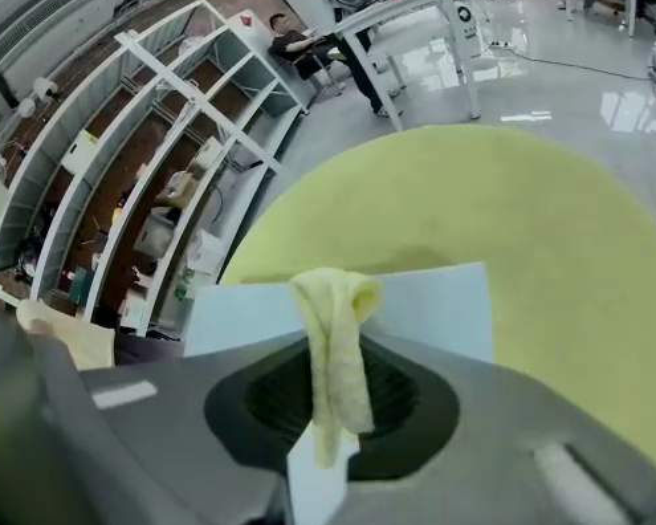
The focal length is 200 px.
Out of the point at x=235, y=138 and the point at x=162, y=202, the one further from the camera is the point at x=235, y=138.
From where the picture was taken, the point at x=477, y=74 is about 0.86 m away.
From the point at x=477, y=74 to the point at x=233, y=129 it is 2.09 m.
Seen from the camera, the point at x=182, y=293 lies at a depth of 1.44 m.
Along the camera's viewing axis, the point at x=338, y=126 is 1.60 m out.
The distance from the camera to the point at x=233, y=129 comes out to 1.47 m.
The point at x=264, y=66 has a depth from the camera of 1.57 m.
